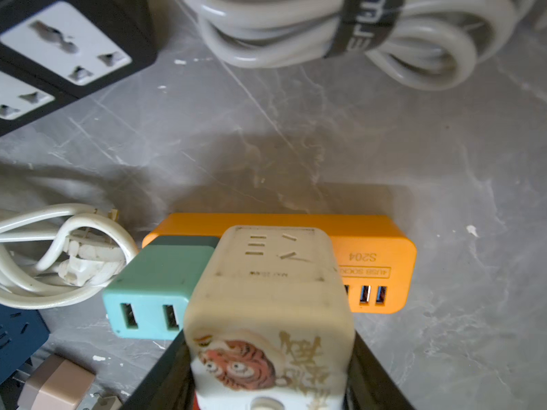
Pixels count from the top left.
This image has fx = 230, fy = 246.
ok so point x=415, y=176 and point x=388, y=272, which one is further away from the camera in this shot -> Point x=415, y=176
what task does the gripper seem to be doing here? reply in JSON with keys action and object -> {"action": "picking up or placing", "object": "cream power socket block"}
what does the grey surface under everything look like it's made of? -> Polished stone or tile
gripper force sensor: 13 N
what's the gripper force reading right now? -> The gripper force sensor reads 13 N.
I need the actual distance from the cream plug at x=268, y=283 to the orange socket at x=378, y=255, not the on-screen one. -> 7.8 cm
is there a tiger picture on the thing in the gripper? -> Yes, there's a tiger face printed on it.
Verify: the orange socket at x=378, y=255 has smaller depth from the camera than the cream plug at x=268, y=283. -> No
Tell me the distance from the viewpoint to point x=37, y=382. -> 18.7 cm
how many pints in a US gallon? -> 8 pints
